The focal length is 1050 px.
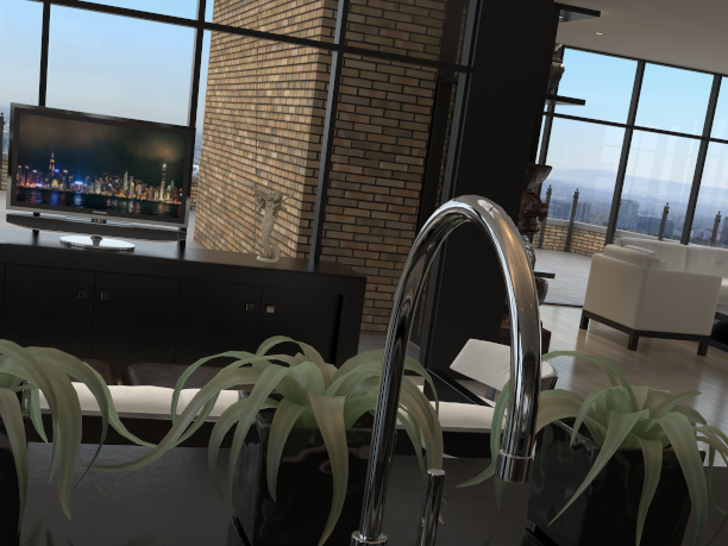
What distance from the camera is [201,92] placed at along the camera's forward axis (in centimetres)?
654

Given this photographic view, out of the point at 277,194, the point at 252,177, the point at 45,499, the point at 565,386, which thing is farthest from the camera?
the point at 565,386

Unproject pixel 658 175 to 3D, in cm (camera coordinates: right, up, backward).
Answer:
(332, 109, -1200)

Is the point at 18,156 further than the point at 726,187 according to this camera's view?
No

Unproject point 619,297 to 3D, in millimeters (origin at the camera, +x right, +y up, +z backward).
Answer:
(2352, -230, -9677)

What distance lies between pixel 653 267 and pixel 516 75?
314 centimetres

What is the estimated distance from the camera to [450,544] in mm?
1211

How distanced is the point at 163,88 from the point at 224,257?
110 cm

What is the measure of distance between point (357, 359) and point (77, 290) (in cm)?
487

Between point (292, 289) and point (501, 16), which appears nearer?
point (292, 289)

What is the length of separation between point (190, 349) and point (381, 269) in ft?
5.10

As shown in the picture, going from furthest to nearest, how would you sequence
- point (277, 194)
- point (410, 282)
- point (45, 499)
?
point (277, 194)
point (45, 499)
point (410, 282)

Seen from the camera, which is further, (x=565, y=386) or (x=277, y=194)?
(x=565, y=386)

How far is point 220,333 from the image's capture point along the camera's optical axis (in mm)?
6075

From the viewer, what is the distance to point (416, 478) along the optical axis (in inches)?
56.9

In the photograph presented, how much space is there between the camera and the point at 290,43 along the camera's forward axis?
663 centimetres

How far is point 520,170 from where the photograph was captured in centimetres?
710

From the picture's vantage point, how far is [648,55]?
36.8 feet

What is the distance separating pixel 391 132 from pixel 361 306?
51.8 inches

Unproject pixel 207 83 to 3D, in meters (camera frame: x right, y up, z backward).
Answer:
(-0.94, 1.12, -6.55)

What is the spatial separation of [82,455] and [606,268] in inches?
354

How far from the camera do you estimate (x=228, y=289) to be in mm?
6053

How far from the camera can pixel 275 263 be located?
246 inches
